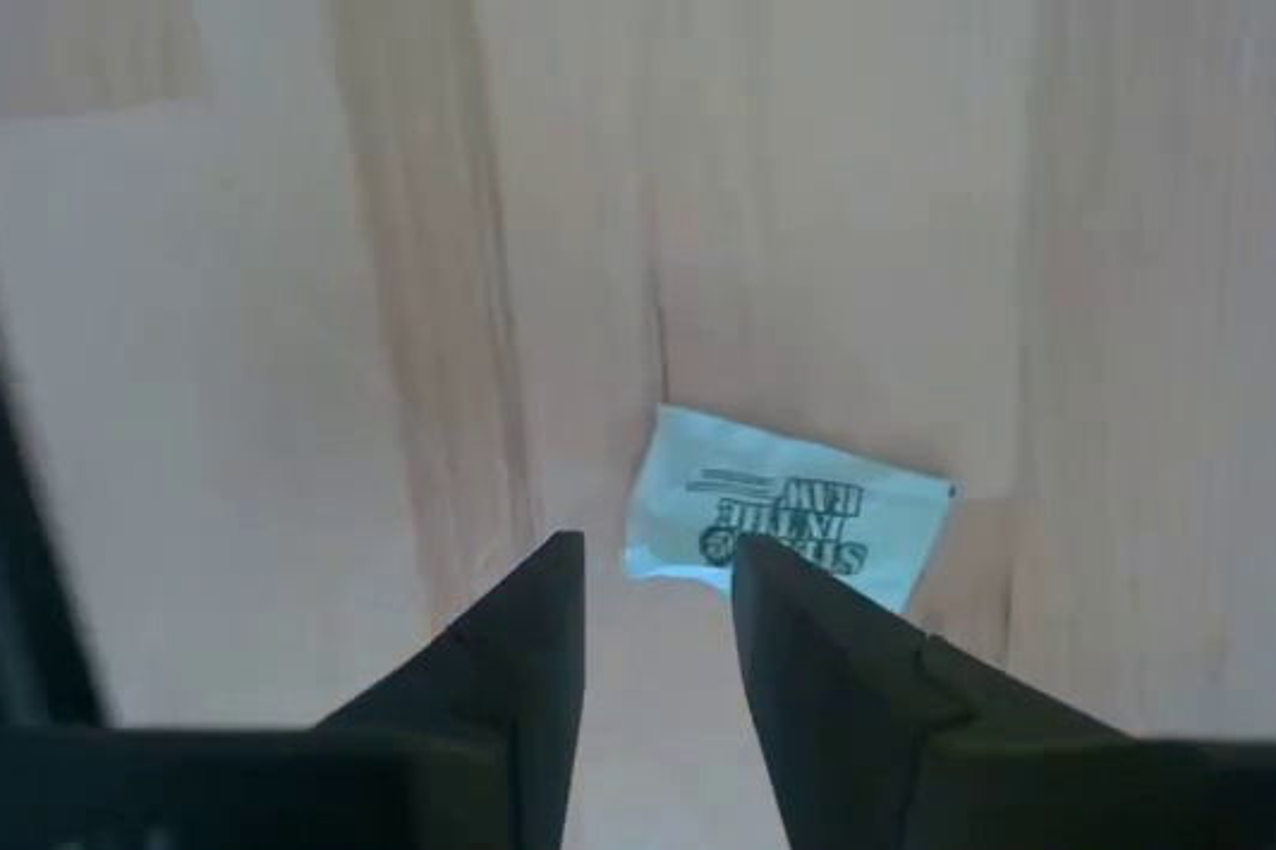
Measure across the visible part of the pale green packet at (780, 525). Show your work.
Actual span ≈ 5.6 cm
Endpoints: (635, 486), (922, 564)
Span in pixels = √((922 − 635)² + (564 − 486)²) = 297 px
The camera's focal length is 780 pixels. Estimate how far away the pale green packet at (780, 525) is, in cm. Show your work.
Depth = focal length × actual span ÷ span in pixels = 780 × 5.6 ÷ 297 = 14.7 cm
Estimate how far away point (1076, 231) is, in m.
0.130
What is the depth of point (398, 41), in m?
0.118
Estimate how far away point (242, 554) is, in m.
0.138
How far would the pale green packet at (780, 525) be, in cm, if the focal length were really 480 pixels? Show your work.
Depth = focal length × actual span ÷ span in pixels = 480 × 5.6 ÷ 297 = 9.1 cm
